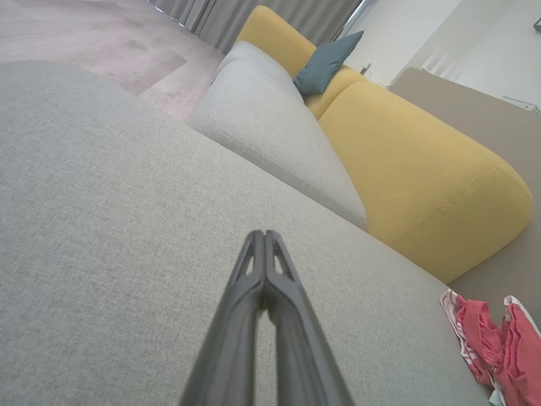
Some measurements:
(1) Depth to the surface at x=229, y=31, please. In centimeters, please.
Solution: 330.6 cm.
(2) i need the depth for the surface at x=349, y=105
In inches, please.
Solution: 56.7 in.
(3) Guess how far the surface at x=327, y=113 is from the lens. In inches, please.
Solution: 64.7 in.
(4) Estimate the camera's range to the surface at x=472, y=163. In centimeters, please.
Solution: 71.4 cm.
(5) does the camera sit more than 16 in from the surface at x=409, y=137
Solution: Yes.
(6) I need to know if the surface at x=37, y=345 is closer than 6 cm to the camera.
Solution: No.
